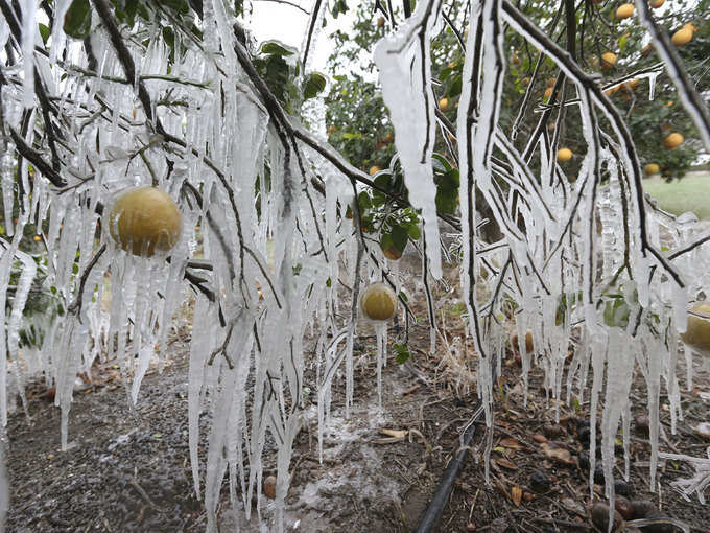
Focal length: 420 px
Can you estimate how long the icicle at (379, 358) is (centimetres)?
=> About 16.7cm
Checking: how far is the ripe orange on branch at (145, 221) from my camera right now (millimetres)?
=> About 455mm
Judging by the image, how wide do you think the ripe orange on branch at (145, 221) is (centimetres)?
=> About 8.0cm
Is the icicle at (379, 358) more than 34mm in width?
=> No
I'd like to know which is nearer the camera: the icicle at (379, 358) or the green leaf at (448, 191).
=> The green leaf
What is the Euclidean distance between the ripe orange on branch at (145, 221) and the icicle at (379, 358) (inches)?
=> About 19.8in
